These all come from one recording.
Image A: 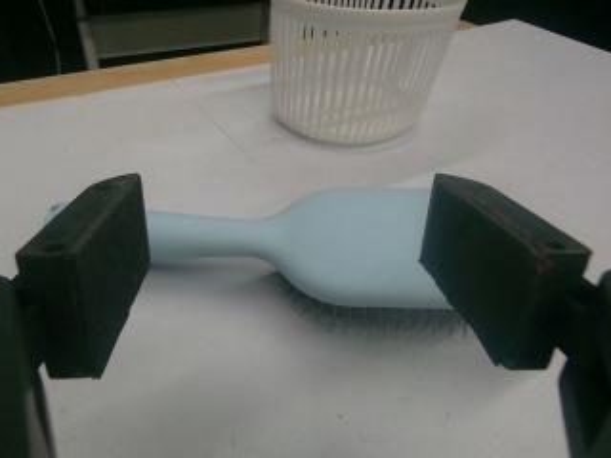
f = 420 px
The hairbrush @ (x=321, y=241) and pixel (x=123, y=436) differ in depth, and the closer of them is pixel (x=123, y=436).
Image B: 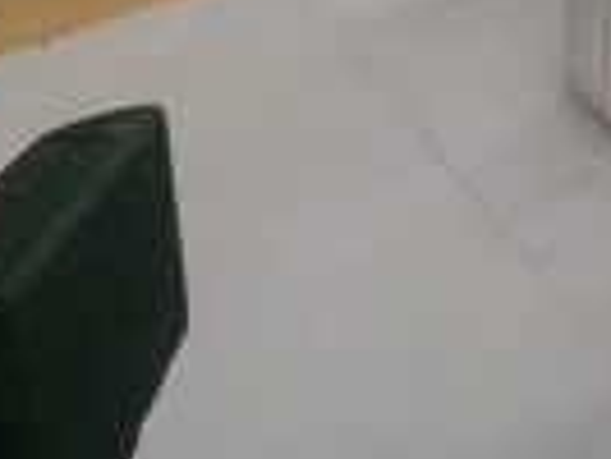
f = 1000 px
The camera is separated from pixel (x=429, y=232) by 10 inches.
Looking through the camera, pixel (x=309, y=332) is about 9 inches away.
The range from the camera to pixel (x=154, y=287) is 4 inches.
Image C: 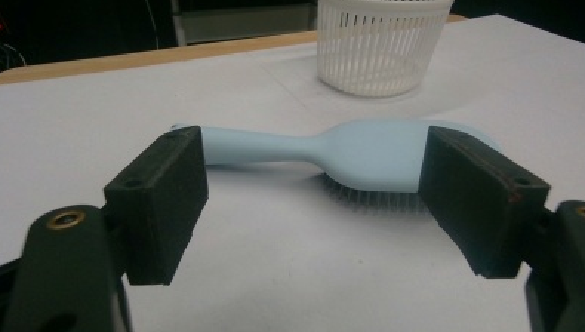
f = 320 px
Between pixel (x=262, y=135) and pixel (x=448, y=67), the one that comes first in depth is pixel (x=262, y=135).
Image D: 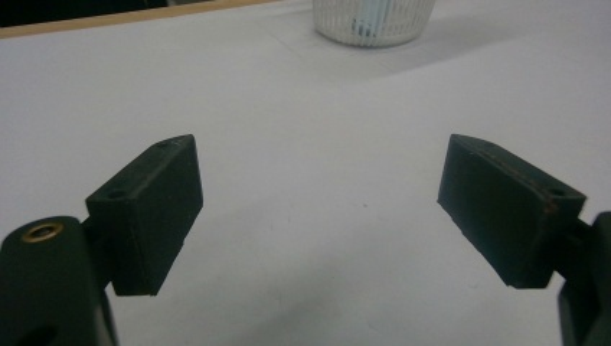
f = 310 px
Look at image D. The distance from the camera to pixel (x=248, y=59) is 11 inches.
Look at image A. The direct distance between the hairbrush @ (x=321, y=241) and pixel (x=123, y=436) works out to 4 inches.
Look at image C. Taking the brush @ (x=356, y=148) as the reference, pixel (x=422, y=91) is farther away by 6 inches.
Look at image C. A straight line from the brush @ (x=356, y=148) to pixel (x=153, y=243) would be 6 inches long.
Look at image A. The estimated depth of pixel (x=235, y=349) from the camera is 7 inches.
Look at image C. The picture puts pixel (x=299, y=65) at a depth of 16 inches.
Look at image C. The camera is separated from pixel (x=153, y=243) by 3 inches.
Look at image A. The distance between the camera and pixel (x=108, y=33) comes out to 56 inches.
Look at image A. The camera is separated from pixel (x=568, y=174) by 13 inches.
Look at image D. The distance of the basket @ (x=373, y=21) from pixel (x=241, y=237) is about 9 inches.
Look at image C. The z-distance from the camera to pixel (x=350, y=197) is 9 inches.
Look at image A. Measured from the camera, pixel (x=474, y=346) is 8 inches away.
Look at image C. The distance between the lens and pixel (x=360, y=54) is 12 inches.
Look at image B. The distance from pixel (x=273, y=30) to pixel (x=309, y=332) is 5 inches.
